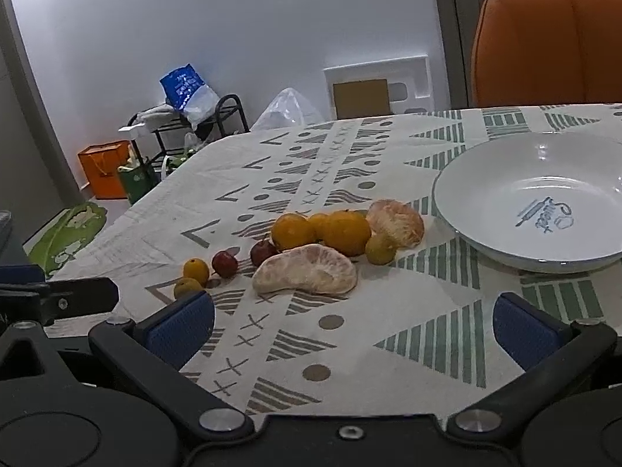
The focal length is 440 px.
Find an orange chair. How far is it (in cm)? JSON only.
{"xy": [582, 46], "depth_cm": 74.9}
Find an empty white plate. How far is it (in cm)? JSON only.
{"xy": [553, 200], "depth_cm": 37.4}
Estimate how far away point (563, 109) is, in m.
0.555
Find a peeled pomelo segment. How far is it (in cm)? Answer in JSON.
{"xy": [307, 270], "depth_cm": 35.0}
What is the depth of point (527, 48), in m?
0.745
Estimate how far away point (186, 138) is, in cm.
204.0
